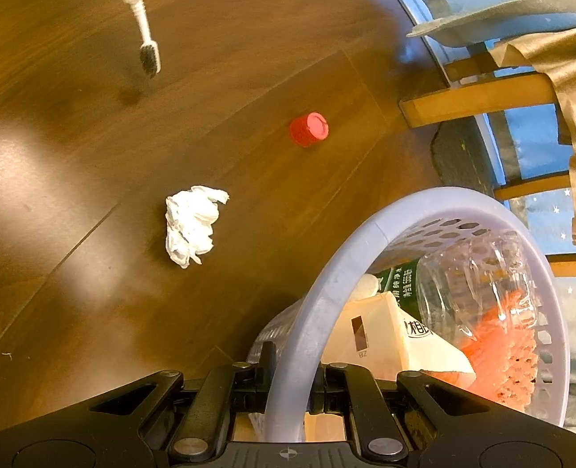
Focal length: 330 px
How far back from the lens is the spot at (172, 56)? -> I'd estimate 26.7 centimeters.
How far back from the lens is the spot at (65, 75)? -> I'd estimate 20.3 centimeters.
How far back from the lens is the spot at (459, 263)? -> I'd estimate 16.6 centimeters.
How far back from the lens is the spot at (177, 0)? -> I'd estimate 27.2 centimeters.
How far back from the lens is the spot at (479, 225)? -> I'd estimate 16.0 centimeters.
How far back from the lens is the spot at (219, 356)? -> I'd estimate 27.5 centimeters.
